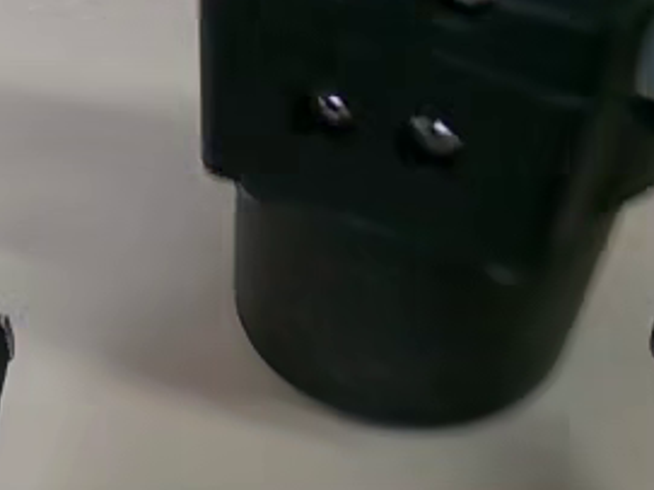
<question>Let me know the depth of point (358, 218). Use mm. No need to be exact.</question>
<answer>Close to 94 mm.</answer>
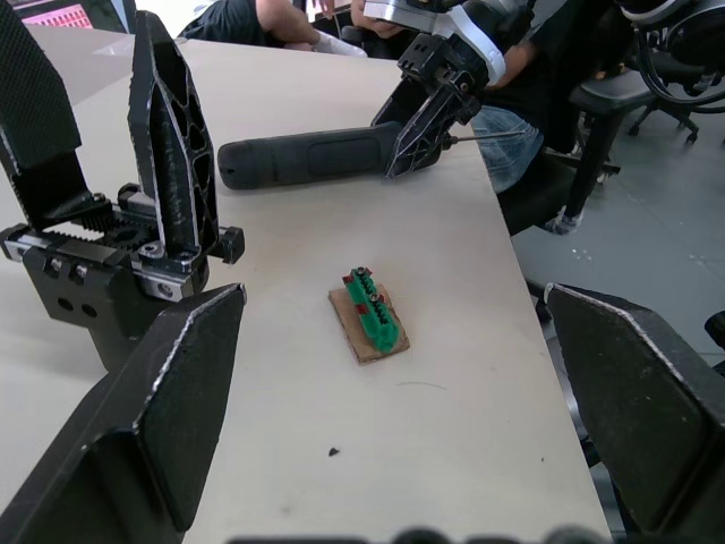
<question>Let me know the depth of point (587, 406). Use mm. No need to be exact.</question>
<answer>Close to 84 mm.</answer>
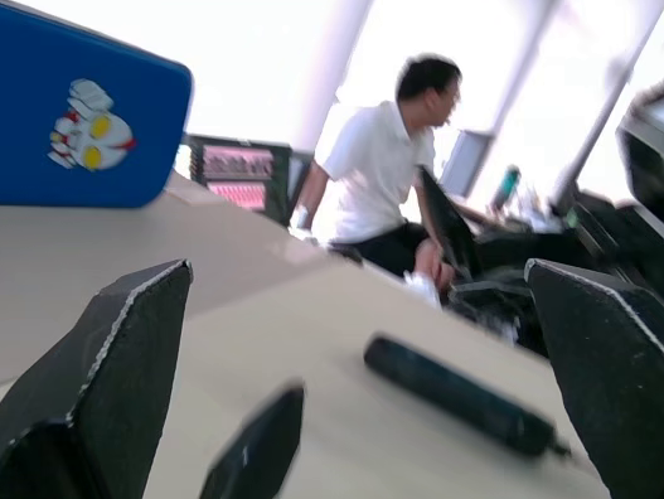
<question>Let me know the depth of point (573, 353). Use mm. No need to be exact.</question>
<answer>Close to 86 mm.</answer>
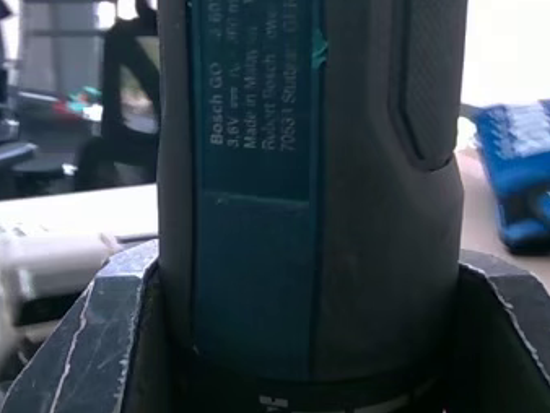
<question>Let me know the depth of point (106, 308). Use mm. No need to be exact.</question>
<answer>Close to 71 mm.</answer>
